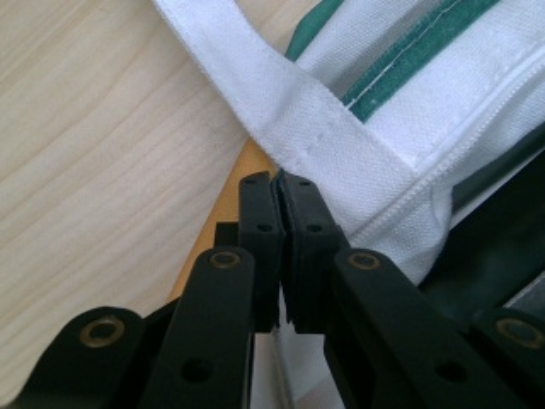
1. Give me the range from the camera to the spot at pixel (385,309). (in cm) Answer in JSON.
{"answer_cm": 6.2}
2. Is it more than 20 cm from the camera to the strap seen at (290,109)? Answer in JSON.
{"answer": false}
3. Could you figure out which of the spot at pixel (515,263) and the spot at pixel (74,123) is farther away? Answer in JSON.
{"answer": "spot at pixel (74,123)"}
